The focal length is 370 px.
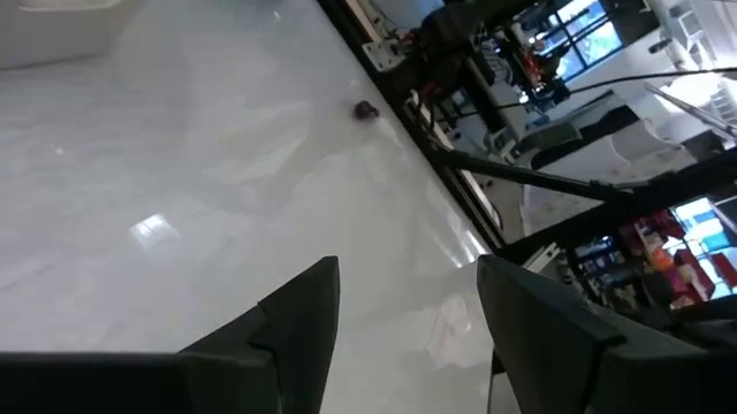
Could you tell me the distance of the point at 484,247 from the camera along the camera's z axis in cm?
64.2

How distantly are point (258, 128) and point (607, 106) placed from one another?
4.716 meters

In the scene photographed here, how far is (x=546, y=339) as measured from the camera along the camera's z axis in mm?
71

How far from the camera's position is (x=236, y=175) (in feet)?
0.972

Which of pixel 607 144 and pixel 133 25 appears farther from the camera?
pixel 607 144

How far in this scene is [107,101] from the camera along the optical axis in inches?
9.45

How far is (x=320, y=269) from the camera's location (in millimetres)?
93

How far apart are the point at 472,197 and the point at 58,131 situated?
58.6 cm

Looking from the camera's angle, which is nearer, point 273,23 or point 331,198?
point 331,198

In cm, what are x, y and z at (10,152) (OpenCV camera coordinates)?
(-18.4, -3.0, 18.9)

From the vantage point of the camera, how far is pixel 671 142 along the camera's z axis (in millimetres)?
3638

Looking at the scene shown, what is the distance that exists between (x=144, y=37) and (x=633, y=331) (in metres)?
0.350

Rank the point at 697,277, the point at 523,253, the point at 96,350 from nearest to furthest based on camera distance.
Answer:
the point at 96,350 < the point at 523,253 < the point at 697,277

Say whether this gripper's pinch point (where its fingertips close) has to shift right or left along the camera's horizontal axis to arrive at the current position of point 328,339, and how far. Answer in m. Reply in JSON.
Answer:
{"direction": "left", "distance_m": 0.020}

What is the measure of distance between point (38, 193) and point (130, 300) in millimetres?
71

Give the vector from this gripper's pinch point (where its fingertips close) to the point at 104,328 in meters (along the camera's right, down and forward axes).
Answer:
(-0.145, 0.040, 0.076)

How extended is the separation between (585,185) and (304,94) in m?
0.440

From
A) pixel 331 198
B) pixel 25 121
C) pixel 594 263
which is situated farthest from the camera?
pixel 594 263

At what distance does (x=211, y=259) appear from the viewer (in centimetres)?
24.7

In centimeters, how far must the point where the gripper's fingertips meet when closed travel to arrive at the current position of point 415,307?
30.7

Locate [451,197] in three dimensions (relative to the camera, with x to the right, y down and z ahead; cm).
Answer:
(13.6, -2.4, 63.2)

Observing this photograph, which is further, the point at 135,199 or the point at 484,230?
the point at 484,230

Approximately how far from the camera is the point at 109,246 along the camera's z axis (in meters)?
0.204

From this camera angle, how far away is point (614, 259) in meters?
3.716

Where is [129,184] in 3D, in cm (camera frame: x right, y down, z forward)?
(-14.9, -1.7, 22.7)

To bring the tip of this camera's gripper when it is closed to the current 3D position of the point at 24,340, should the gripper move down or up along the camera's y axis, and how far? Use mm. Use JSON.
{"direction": "down", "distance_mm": 38}
